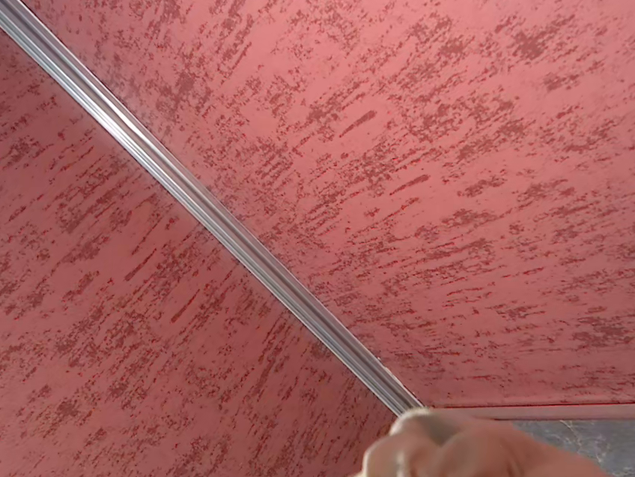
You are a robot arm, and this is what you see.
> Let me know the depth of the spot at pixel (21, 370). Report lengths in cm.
65.8 centimetres
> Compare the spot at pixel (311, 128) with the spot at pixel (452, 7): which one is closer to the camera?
the spot at pixel (452, 7)
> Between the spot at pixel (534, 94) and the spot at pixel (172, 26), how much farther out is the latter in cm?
18.3 centimetres
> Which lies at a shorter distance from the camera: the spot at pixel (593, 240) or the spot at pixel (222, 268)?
the spot at pixel (593, 240)
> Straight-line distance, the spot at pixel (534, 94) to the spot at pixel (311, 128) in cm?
25.6 centimetres
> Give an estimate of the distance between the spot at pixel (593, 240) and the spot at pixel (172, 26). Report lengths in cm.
50.9 centimetres
